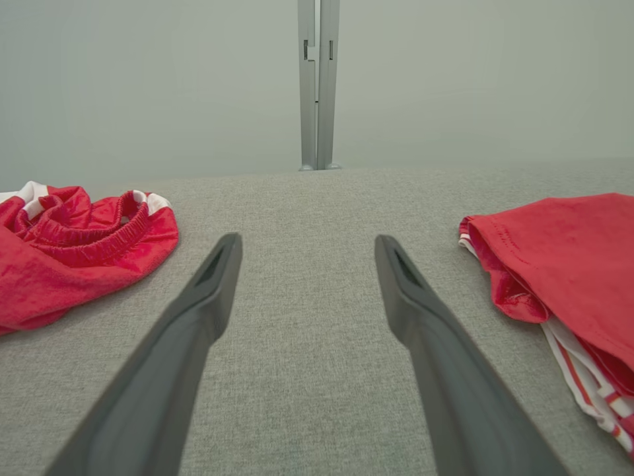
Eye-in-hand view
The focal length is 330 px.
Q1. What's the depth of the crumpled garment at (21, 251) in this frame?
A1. 7.8in

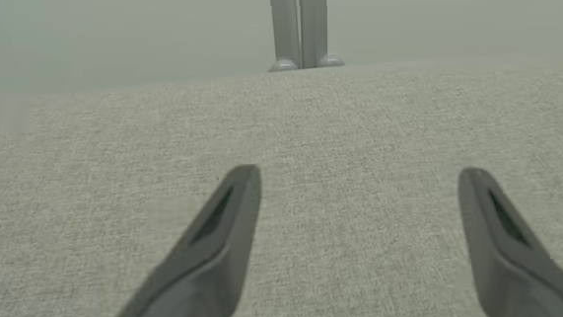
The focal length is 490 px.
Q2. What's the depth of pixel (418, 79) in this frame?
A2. 13.0in

